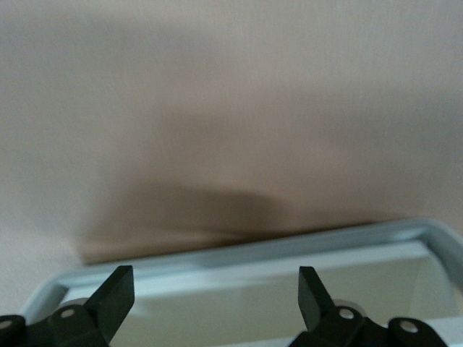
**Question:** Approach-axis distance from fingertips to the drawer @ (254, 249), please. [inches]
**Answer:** 1.3

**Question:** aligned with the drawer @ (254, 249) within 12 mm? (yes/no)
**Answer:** No.

